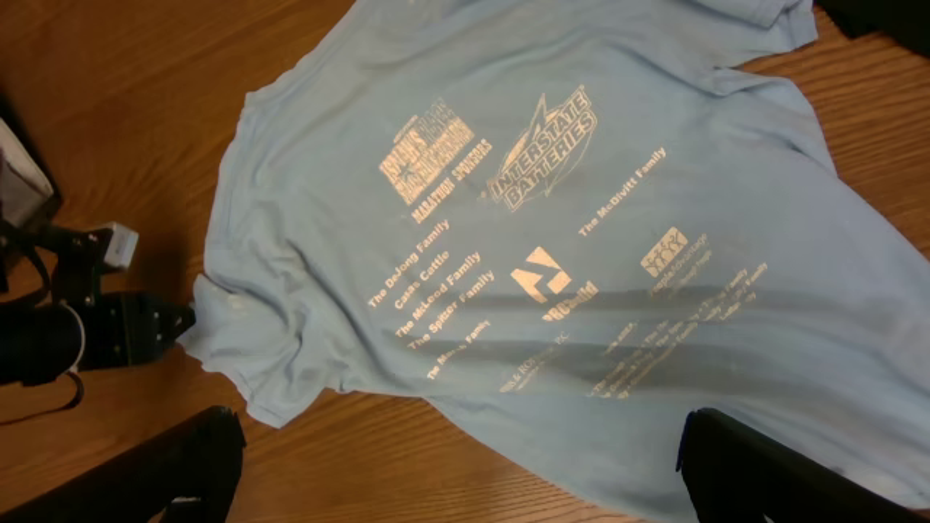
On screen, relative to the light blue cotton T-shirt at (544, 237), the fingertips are lower.
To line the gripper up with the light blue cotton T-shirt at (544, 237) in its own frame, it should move 7.0 cm right and 8.2 cm down.
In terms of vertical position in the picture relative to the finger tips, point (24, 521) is further down.
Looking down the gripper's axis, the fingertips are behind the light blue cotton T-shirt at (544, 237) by 31.1 cm.
